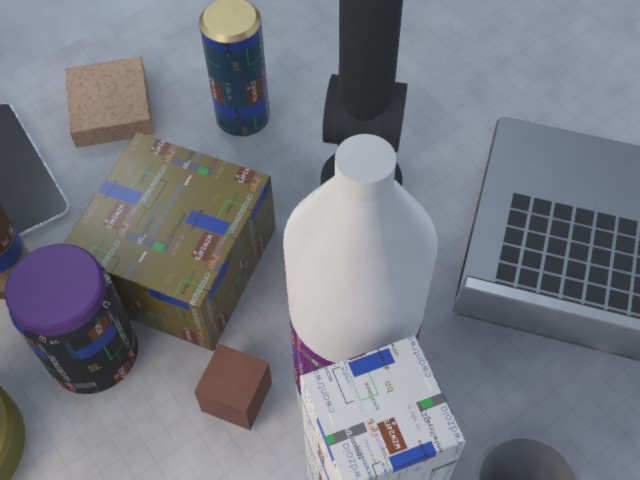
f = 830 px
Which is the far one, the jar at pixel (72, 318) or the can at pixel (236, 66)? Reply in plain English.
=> The can is more distant.
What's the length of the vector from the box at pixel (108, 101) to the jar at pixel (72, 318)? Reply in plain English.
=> Around 11.8 in.
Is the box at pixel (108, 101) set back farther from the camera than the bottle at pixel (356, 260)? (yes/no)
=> yes
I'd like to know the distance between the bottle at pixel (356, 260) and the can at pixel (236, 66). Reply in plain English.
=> About 13.4 in, straight-line.
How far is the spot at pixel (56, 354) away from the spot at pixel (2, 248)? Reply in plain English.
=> I get 4.6 in.
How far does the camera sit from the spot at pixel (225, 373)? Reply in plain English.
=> I'd estimate 25.1 in.
